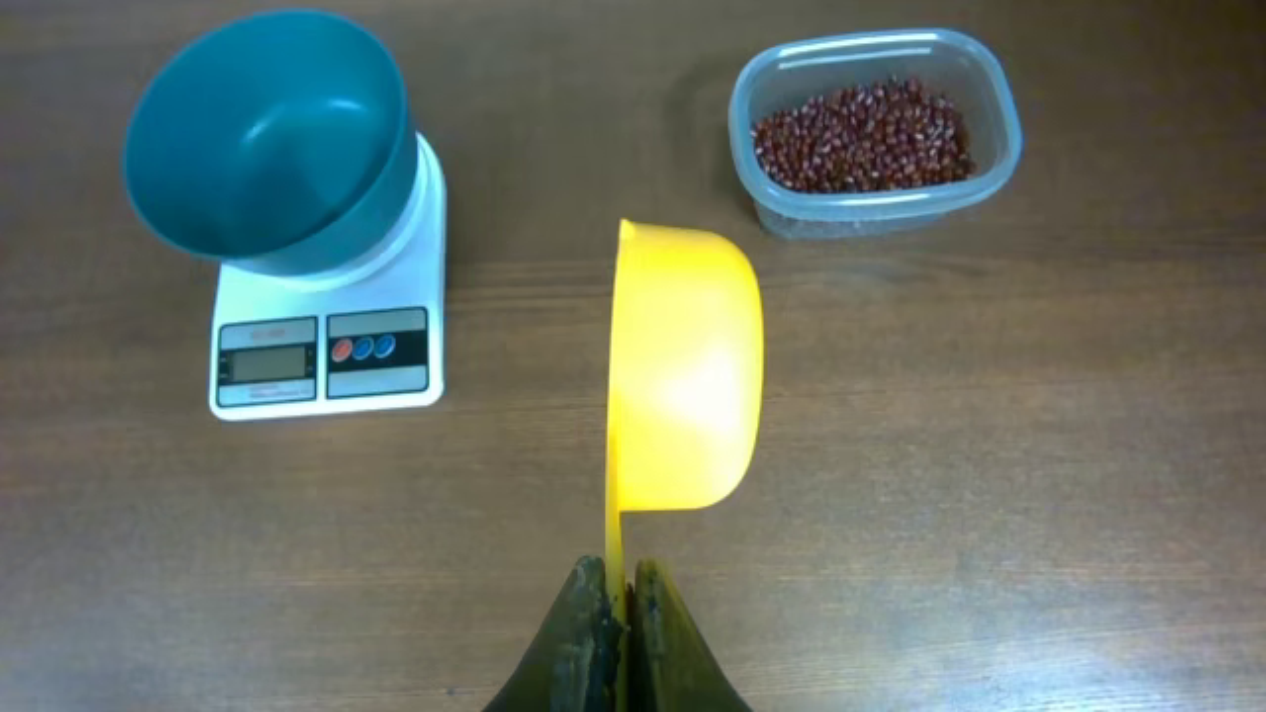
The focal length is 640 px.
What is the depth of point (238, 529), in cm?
40.1
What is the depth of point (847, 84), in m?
0.41
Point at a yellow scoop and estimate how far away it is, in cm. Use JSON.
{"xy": [687, 335], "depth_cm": 11.4}
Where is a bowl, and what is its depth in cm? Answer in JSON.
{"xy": [812, 68], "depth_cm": 40.0}
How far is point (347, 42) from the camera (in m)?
0.40
